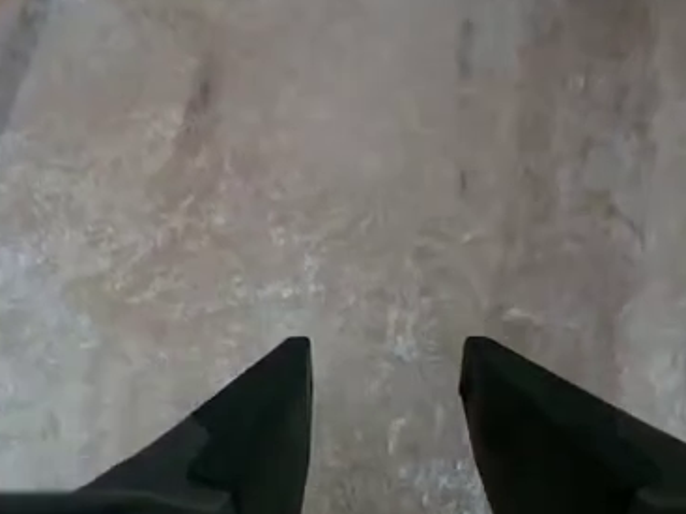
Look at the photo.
Q1. What distance separates pixel (x=571, y=458) from the camera?
A1. 6.8 cm

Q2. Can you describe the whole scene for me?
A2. The camera looks at a mottled beige, grey and brownish surface with pale, shiny patches. Two dark gripper fingers reach in from the bottom left and bottom right, and no separate object is lying between them.

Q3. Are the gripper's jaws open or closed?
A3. The jaws are open, with a gap between their tips.

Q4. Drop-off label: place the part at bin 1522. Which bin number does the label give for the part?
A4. The label gives bin 1522.

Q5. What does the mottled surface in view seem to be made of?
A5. It looks like stone or tile, or something printed to look like stone.

Q6. In this picture, how far from the camera is the spot at pixel (x=296, y=161)?
A6. 14.6 cm

